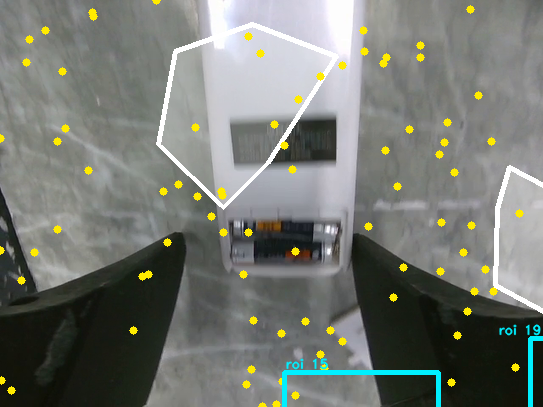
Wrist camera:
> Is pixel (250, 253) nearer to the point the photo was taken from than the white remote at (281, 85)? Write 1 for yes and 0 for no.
0
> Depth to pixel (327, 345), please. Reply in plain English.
Close to 6.9 in.
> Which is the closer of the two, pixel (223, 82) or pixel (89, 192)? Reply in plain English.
I'd say pixel (223, 82).
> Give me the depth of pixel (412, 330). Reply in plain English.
The camera is 3.2 in from pixel (412, 330).
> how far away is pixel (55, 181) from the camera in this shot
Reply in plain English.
Looks like 5.8 in.
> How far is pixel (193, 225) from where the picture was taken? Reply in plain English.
Looks like 6.0 in.
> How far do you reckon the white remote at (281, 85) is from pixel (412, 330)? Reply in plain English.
3.3 in
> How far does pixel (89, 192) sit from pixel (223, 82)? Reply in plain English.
About 3.3 in, straight-line.
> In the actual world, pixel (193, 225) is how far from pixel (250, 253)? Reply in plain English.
My estimate is 1.3 in.
